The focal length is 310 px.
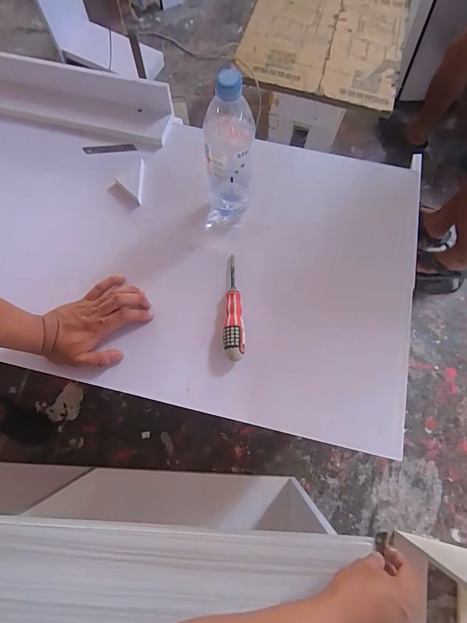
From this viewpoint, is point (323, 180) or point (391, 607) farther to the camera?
point (323, 180)

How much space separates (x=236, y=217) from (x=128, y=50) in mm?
1834

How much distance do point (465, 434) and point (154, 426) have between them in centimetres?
117.4

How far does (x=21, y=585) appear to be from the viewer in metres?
0.458

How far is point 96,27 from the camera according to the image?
1707 mm

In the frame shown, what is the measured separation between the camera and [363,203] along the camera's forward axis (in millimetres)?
579

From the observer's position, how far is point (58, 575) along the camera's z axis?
46.1 cm

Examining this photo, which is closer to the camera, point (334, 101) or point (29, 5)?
point (334, 101)

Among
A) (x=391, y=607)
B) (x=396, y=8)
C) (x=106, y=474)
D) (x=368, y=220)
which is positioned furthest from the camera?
(x=396, y=8)

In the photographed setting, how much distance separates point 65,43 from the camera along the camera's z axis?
1622 mm

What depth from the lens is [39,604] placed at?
0.451 metres

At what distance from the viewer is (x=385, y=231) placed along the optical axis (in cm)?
56.5

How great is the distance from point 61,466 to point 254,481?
66.7 centimetres

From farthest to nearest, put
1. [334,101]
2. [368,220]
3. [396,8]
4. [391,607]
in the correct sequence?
[396,8], [334,101], [368,220], [391,607]

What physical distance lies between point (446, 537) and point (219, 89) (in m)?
1.452

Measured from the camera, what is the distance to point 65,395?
1.194 metres

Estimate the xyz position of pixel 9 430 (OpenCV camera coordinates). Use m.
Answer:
(-0.809, 0.432, 1.126)

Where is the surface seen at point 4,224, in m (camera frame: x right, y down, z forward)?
(-0.455, -0.174, 0.619)

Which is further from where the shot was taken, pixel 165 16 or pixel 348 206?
pixel 165 16

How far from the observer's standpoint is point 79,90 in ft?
2.117

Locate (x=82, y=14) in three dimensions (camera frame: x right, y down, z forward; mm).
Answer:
(-794, -1558, 1635)

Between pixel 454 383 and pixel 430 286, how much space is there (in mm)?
417

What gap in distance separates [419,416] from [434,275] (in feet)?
1.903
